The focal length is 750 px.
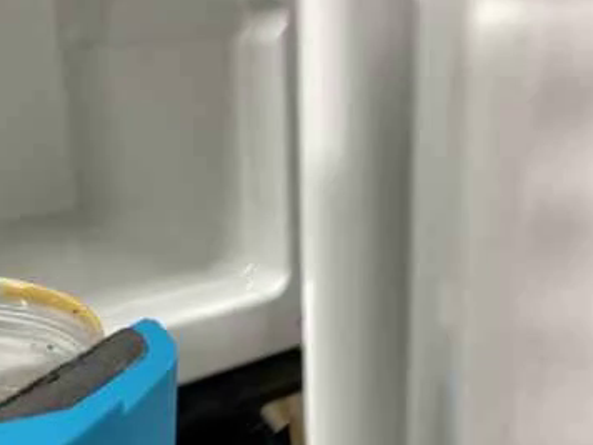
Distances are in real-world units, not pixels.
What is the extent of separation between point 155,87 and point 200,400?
20.3 centimetres

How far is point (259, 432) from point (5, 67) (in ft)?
1.083

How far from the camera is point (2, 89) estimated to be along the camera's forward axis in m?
0.540

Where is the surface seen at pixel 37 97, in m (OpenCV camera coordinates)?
(-0.193, -0.094, 0.554)

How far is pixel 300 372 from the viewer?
0.403 meters

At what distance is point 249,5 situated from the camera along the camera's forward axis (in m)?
0.394

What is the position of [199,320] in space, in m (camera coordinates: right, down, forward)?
(-0.049, 0.049, 0.370)

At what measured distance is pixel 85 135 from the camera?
54.8cm

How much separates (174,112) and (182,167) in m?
0.034

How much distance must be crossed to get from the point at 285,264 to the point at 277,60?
0.341 ft

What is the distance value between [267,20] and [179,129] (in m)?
0.101

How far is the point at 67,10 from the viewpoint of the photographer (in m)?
0.540

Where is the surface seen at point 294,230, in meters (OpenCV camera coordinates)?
(-0.001, 0.004, 0.394)

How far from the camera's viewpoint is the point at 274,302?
1.291 feet

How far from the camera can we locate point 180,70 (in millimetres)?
447

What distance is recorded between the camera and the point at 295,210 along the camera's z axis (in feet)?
1.291

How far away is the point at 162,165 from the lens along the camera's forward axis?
0.474 m

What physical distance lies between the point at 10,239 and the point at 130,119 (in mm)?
125
